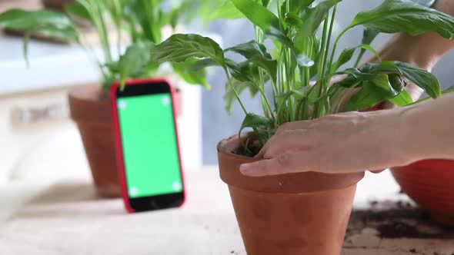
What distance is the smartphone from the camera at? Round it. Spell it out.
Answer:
one hundred ten centimetres
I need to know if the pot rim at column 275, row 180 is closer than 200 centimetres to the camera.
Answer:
yes
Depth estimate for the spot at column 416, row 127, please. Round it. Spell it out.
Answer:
seventy-nine centimetres
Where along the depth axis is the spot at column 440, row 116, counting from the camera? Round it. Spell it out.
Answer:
seventy-eight centimetres
